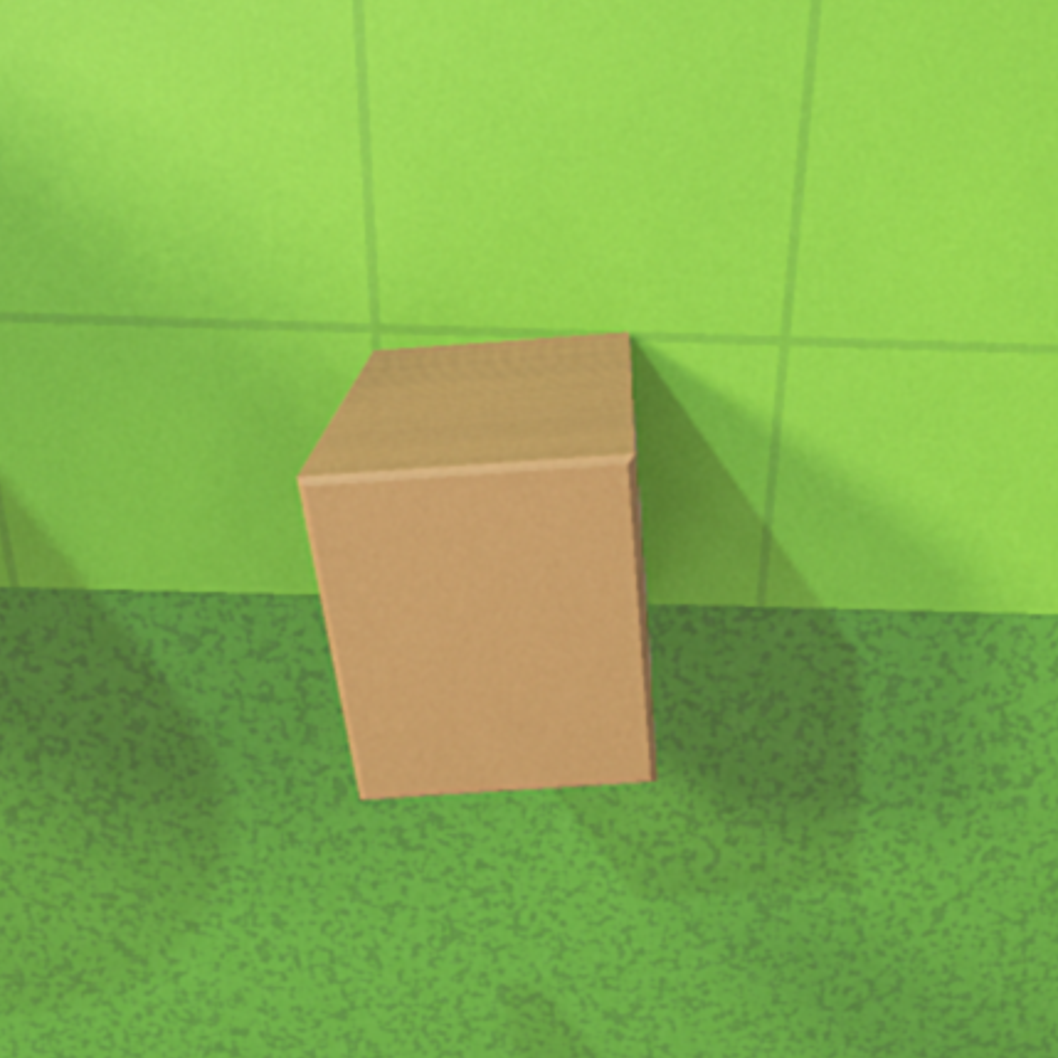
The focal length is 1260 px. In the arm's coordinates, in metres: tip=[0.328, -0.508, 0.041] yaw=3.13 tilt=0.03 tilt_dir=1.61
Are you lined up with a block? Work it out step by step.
Block: at (487, 568)
Going straight down, the gripper lands at: (507, 693)
Error right in the image: about -0.002 m
Error up in the image: about 0.014 m
Image right, in the arm's axes = (cos(yaw), sin(yaw)) = (cos(3.13), sin(3.13)) = (-1.000, 0.012)
Image up, in the arm's axes = (-sin(yaw), cos(yaw)) = (-0.012, -1.000)
Move = error right * image right + error up * image up = -0.002 * (-1.000, 0.012) + 0.014 * (-0.012, -1.000) = (0.002, -0.014) m
Target = tip + move = (0.328, -0.508) + (0.002, -0.014) = (0.330, -0.522) m
Length of the move = sqrt(0.002^2 + (-0.014)^2) = 0.014 m
Lined up (within 0.02 m)? 0.014 < 0.02, so yes
